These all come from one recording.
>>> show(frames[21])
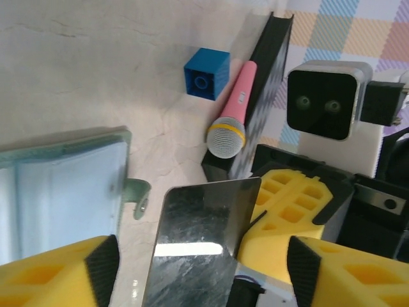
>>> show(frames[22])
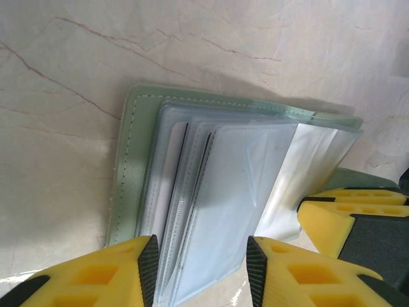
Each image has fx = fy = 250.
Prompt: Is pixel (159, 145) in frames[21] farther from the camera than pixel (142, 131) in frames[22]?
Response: yes

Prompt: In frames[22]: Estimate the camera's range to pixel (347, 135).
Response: 16.5 centimetres

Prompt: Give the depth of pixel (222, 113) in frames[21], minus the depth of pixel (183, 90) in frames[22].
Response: 26.1 centimetres

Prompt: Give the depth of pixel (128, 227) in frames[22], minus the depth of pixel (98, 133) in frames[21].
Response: -4.8 centimetres

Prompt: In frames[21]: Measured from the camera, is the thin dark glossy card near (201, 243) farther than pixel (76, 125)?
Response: no

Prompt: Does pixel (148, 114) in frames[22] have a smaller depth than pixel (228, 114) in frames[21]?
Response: yes

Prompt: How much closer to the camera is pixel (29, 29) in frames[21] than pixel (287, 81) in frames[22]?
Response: 2.1 centimetres

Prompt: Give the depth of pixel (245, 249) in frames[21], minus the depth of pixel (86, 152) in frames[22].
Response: 2.7 centimetres

